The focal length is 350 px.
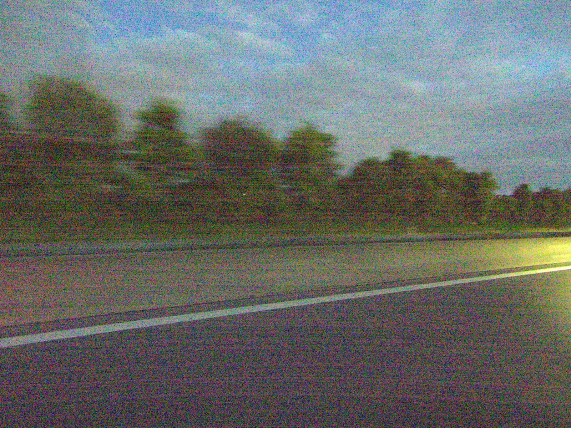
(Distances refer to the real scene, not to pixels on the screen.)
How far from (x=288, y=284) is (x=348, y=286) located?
53.4 inches

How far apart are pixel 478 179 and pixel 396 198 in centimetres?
1778

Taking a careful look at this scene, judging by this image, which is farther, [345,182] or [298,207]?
[345,182]

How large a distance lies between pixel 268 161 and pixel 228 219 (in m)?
6.39

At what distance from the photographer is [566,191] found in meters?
69.6

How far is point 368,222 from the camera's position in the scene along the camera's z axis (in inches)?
1591

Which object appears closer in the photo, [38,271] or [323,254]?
[38,271]

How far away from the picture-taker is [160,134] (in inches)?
1100

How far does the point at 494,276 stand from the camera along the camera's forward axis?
871cm

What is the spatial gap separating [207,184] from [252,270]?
2541cm

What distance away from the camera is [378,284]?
7.43m

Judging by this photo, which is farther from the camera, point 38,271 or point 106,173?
point 106,173

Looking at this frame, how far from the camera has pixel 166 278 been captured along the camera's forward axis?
545cm

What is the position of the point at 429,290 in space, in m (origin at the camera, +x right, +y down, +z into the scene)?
(2.80, 1.43, 6.86)

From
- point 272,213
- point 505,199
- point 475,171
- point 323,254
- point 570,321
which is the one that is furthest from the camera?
point 505,199

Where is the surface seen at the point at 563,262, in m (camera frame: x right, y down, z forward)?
(9.07, 1.53, 11.62)

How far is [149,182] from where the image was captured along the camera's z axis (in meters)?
28.4

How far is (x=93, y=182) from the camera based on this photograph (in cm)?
2691

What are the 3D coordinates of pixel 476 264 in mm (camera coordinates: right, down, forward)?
(5132, 1309, 9536)

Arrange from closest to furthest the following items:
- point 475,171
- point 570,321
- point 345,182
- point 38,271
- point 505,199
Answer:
point 38,271
point 570,321
point 345,182
point 475,171
point 505,199

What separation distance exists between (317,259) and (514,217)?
6213 centimetres

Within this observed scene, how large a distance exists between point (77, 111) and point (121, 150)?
24167mm

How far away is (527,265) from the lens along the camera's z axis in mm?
10673
